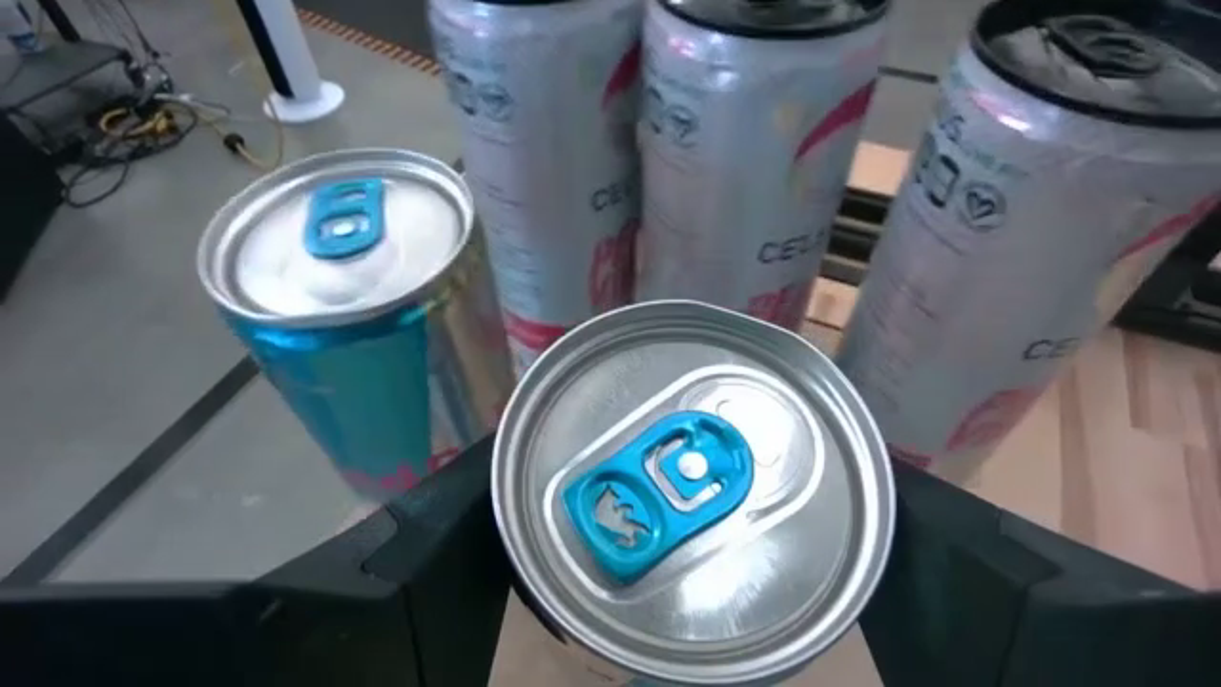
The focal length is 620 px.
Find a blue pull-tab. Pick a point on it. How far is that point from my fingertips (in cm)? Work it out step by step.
Where the fingertips would meet: pixel (673, 457), depth ~ 11.0 cm
Blue pull-tab: pixel (634, 523), depth ~ 7.8 cm
Ahead = object depth - fingertip depth = 7.8 - 11.0 = -3.2 cm
Right of the fingertips ~ -0.8 cm
Down from the fingertips ~ 0.3 cm
Distance = sqrt(ahead**2 + right**2 + down**2) = sqrt((-3.2)**2 + (-0.8)**2 + 0.3**2) = 3.3 cm
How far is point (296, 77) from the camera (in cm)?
214.4
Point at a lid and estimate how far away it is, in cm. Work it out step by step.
Position in the image: (329, 245)
Opposite edges: (199, 260), (472, 215)
Size in the image = sqrt((472 - 199)**2 + (260 - 215)**2) = 277 px
True size ~ 5.1 cm
Depth = focal length * true size / size in the image = 620 * 5.1 / 277 = 11.4 cm
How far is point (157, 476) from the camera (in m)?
1.309
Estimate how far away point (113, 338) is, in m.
1.555
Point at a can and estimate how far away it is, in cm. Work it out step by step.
Position in the image: (693, 483)
Opposite edges: (493, 493), (893, 493)
Size in the image = 893 - 493 = 400 px
True size ~ 5.1 cm
Depth = focal length * true size / size in the image = 620 * 5.1 / 400 = 7.9 cm
